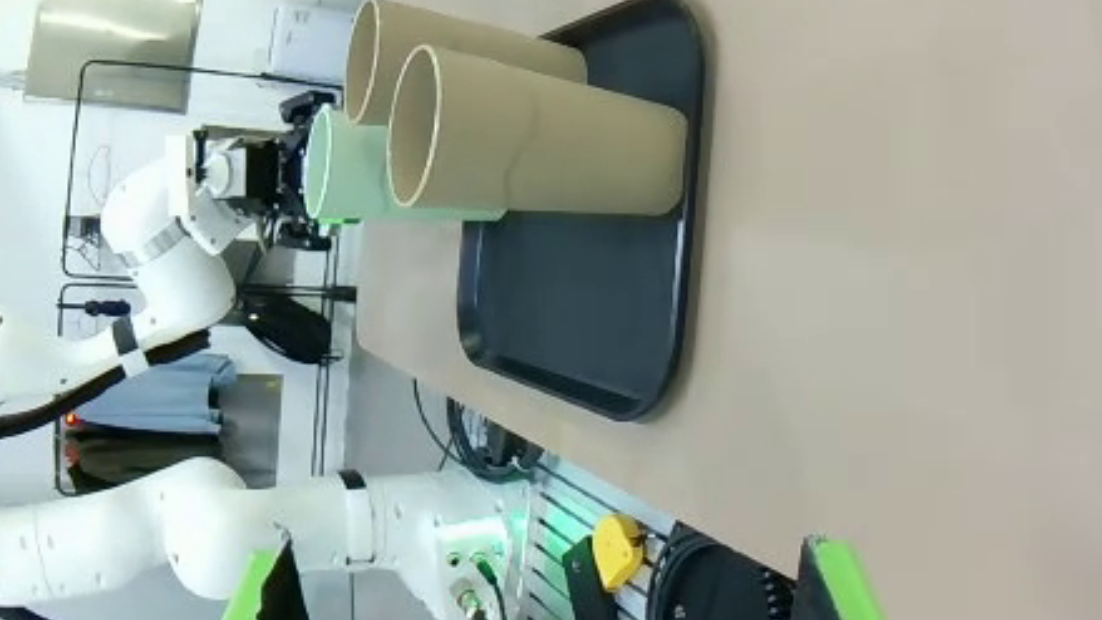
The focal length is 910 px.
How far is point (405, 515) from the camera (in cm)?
100.1
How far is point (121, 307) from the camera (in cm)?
395.1
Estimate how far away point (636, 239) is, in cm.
56.4
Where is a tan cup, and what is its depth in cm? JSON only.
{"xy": [485, 136], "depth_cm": 44.4}
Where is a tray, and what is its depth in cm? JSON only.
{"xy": [573, 299], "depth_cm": 63.4}
